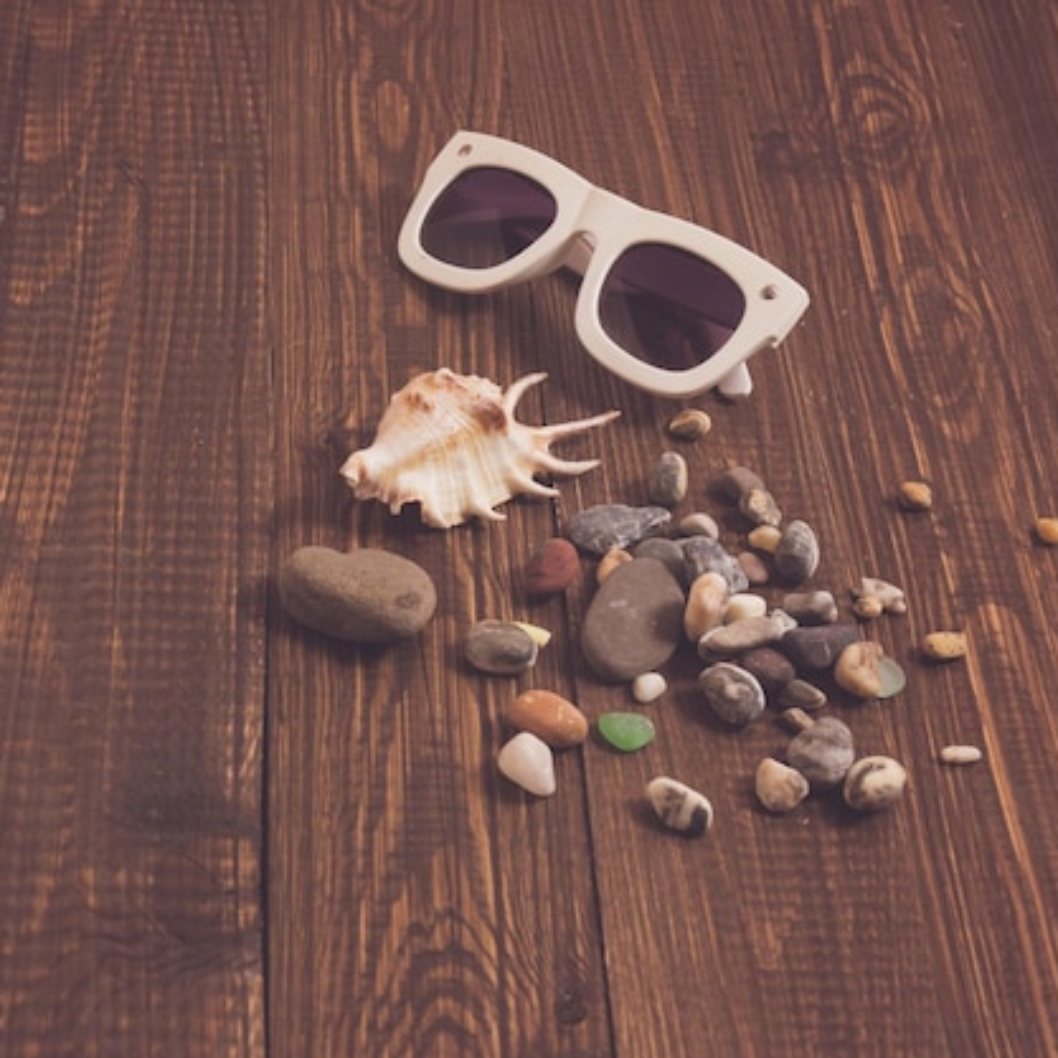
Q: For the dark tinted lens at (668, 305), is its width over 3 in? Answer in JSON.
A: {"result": false}
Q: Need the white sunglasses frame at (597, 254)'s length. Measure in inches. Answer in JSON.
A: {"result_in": 5.4}
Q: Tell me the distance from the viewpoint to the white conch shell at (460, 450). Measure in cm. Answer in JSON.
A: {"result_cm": 84.7}
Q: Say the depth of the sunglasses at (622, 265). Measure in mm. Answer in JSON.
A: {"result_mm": 899}
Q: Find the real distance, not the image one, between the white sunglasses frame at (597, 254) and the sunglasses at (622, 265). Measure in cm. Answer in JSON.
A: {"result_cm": 1.0}
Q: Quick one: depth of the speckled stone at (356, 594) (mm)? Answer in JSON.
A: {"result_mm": 813}
